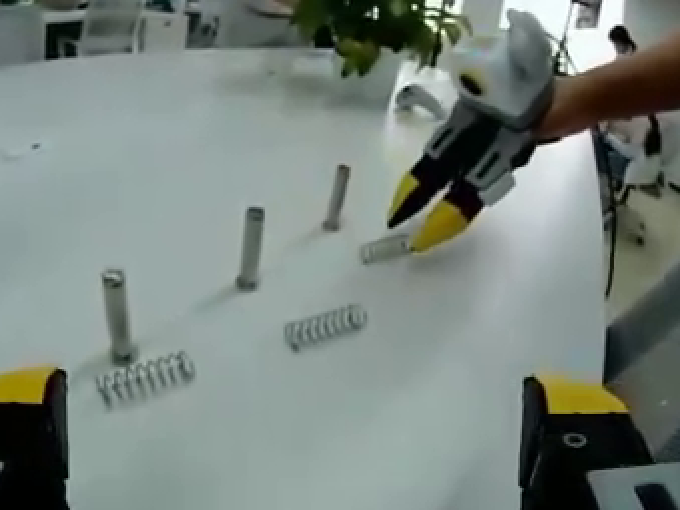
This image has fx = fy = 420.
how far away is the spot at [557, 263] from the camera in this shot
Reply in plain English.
That's 0.391 m.

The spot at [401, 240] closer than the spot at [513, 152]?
No.

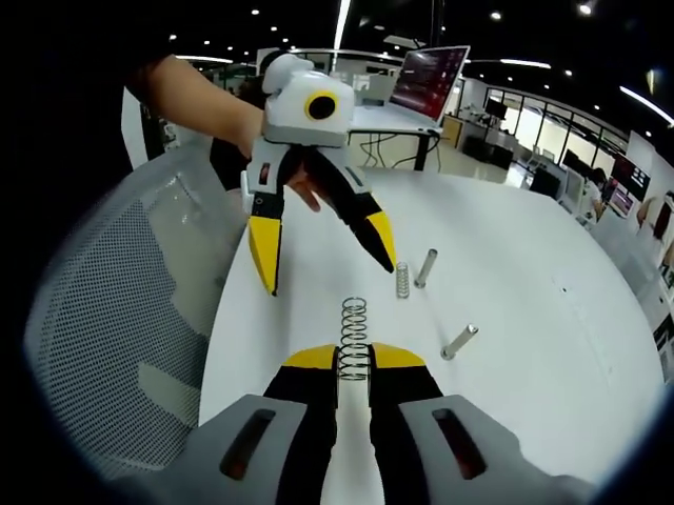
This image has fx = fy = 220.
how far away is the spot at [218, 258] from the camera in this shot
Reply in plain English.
That's 0.280 m.

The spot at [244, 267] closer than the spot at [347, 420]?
No.

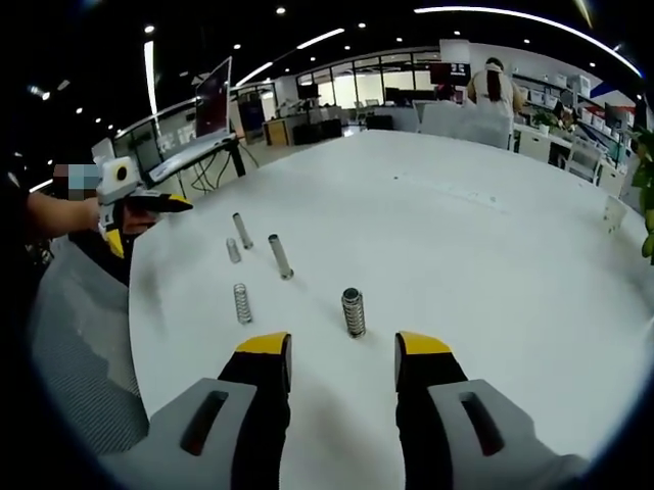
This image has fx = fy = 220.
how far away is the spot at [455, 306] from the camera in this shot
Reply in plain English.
That's 0.186 m.

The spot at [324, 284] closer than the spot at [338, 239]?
Yes.

